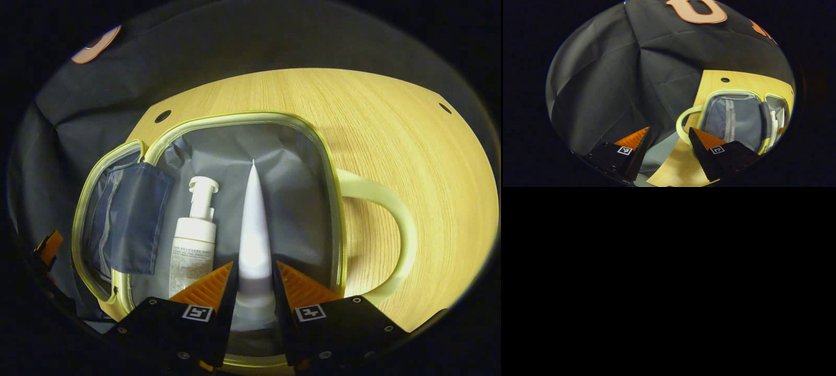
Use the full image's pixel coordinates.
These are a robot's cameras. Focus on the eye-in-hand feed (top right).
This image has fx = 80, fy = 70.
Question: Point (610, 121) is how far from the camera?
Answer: Roughly 14 inches.

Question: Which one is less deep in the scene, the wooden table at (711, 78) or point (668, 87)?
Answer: The wooden table at (711, 78).

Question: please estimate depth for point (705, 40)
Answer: Roughly 13 inches.

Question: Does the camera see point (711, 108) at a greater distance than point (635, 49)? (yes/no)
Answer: No.

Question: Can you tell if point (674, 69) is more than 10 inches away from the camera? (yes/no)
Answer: Yes.

